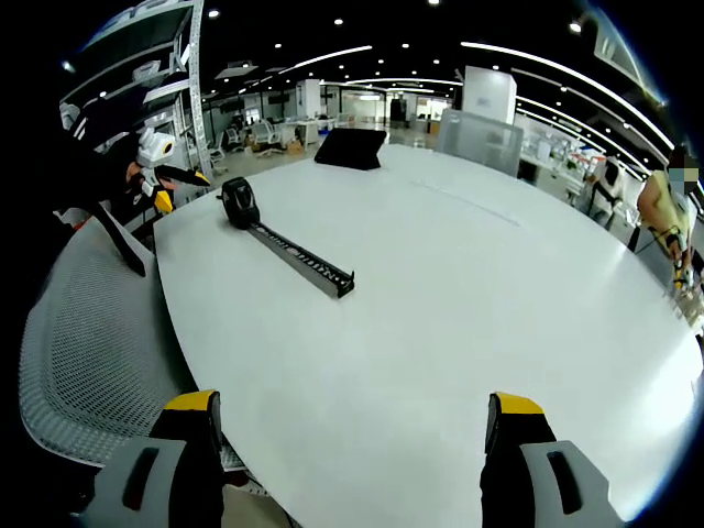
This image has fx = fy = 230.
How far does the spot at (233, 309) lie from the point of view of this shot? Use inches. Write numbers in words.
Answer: Nine inches
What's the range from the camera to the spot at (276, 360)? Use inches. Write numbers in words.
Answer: Seven inches
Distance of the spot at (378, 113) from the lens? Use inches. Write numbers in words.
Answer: One hundred ninety-six inches
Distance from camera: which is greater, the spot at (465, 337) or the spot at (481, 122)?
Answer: The spot at (481, 122)
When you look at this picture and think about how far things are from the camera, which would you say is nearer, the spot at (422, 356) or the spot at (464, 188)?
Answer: The spot at (422, 356)
